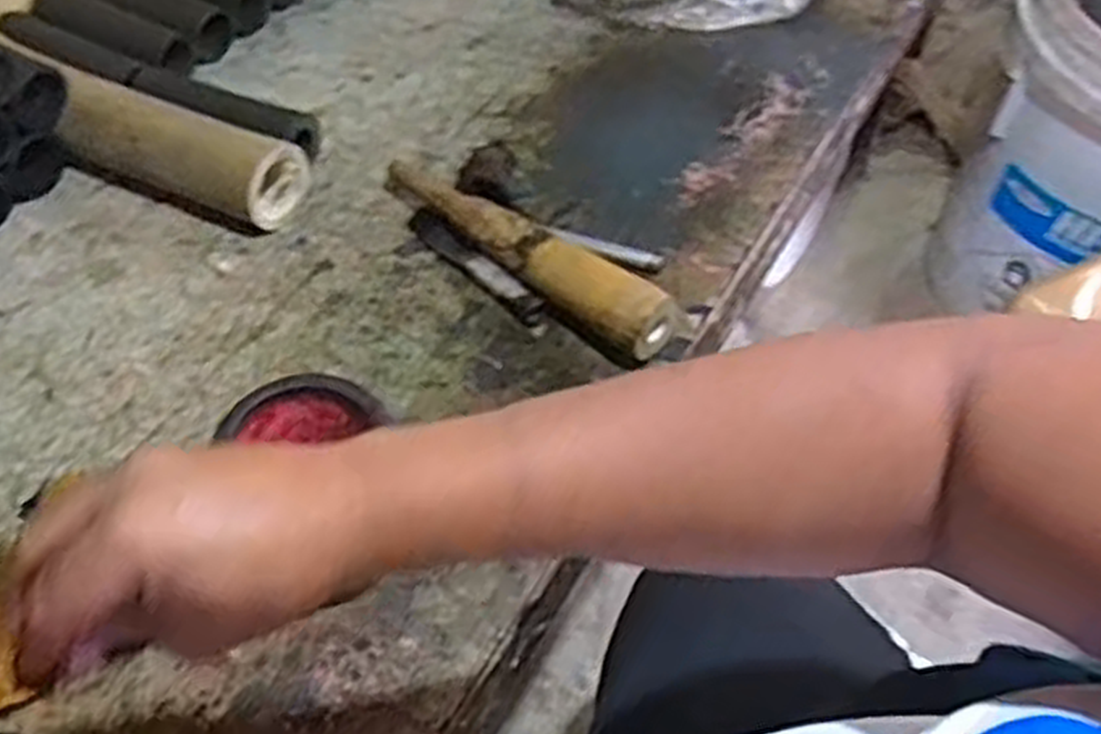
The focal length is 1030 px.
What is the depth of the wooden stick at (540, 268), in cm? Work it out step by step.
Edges: (396, 160), (657, 357)
Real size ≈ 25.2 cm
Size in the image = √((657 - 396)² + (357 - 160)²) = 327 px
Depth = focal length × real size / size in the image = 1030 × 25.2 / 327 = 79.4 cm
